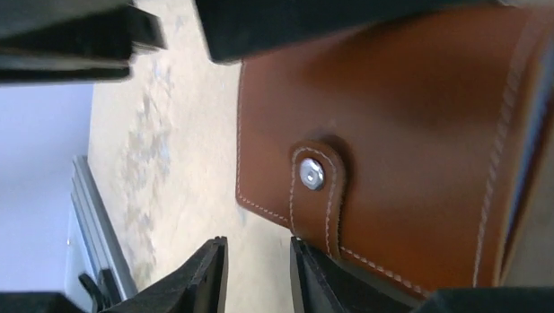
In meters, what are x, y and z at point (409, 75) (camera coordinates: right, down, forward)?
(0.033, -0.020, 0.099)

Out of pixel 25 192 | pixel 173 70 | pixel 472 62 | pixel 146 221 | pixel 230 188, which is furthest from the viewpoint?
pixel 25 192

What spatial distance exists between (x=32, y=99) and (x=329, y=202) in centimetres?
47.3

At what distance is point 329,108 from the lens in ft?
0.393

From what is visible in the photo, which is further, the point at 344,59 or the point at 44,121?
the point at 44,121

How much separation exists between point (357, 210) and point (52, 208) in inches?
22.88

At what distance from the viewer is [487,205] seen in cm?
8.7

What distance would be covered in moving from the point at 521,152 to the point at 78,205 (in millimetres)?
548

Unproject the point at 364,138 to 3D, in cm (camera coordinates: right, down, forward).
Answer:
(2.5, -0.5, 11.0)

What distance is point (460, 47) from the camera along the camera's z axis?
0.089 metres

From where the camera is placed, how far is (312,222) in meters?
0.128

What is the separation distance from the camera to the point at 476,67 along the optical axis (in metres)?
0.087

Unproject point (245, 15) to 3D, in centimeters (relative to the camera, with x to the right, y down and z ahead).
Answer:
(-0.9, -3.8, 10.6)

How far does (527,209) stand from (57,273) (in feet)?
2.357

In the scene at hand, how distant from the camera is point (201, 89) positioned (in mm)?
236

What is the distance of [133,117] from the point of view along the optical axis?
1.132 ft

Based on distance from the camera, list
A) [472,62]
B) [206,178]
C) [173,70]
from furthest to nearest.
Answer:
[173,70] → [206,178] → [472,62]

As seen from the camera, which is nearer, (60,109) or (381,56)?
(381,56)

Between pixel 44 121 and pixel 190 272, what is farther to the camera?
pixel 44 121

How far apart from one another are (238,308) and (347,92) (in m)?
0.146

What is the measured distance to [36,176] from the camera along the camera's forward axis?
1.720 ft

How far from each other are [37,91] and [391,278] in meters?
0.491

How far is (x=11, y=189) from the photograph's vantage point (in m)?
0.515
